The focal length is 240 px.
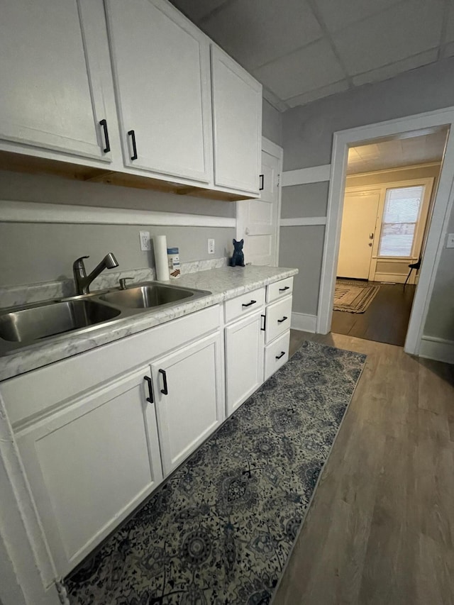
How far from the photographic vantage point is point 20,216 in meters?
1.08

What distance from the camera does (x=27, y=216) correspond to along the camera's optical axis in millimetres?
1094

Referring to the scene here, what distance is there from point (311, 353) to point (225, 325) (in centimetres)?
145

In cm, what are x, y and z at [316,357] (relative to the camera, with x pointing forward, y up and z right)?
(241, -54, 88)

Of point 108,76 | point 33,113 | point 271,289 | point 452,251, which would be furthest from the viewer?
point 452,251

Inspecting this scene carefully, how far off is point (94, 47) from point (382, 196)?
6.40 m

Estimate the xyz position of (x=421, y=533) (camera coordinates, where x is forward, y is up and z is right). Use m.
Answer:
(1.00, -0.95, 0.80)

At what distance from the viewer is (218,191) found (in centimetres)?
166

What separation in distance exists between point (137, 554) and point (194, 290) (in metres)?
1.13

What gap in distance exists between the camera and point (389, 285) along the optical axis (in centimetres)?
563

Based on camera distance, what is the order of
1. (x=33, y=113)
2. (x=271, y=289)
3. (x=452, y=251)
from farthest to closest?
(x=452, y=251) → (x=271, y=289) → (x=33, y=113)

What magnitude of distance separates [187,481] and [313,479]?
2.08 feet

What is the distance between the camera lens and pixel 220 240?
2182mm

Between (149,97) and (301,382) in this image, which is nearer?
(149,97)

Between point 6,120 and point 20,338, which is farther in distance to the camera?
point 20,338

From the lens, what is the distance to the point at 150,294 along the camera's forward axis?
1.51 metres

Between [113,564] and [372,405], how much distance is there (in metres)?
1.71

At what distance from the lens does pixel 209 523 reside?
1045 millimetres

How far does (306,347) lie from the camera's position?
262 cm

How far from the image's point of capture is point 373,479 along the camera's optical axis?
4.02 feet

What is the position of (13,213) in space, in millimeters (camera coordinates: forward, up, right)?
(1059, 386, -927)

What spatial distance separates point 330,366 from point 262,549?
1565 millimetres

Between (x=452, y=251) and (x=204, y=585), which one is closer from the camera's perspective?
(x=204, y=585)
